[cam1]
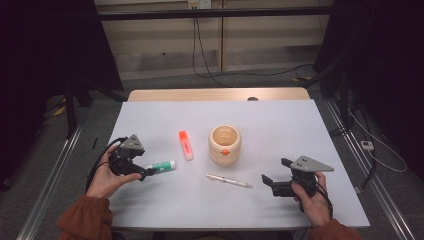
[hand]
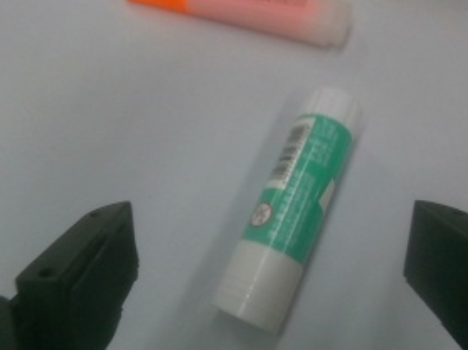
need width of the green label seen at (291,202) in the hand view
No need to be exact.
Measured across, the green label seen at (291,202) in the hand view comes to 2 cm.
